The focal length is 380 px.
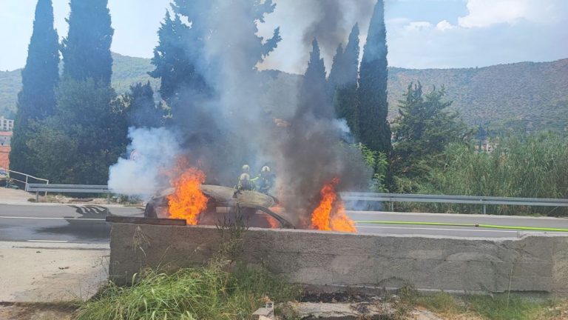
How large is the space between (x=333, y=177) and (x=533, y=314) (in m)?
3.77

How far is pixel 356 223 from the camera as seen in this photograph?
11109 millimetres

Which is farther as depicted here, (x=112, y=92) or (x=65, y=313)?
(x=112, y=92)

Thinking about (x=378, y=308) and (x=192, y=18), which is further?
(x=192, y=18)

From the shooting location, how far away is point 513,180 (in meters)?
15.2

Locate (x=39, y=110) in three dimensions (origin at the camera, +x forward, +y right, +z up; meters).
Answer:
(21.11, -13.44, 2.74)

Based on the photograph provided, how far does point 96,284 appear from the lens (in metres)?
4.92

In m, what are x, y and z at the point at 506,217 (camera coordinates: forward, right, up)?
(13.45, 7.81, -2.01)

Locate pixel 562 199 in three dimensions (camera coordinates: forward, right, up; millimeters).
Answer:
(13656, 9905, -1407)

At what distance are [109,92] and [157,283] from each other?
49.9 ft

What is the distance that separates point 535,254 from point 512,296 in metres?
0.59

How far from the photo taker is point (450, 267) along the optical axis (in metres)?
4.66

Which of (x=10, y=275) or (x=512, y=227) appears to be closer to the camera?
(x=10, y=275)

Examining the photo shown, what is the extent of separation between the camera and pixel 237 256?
4500mm

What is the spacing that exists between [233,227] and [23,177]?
63.9ft

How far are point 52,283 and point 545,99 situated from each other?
207ft

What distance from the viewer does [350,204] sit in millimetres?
14070

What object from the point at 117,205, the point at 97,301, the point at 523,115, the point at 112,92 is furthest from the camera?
the point at 523,115

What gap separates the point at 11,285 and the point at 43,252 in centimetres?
202

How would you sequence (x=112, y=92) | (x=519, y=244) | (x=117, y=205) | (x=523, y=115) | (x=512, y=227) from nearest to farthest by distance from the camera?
(x=519, y=244)
(x=512, y=227)
(x=117, y=205)
(x=112, y=92)
(x=523, y=115)

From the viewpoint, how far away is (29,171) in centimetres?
1967

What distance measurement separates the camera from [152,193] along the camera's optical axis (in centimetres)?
800

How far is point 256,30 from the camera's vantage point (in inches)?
490
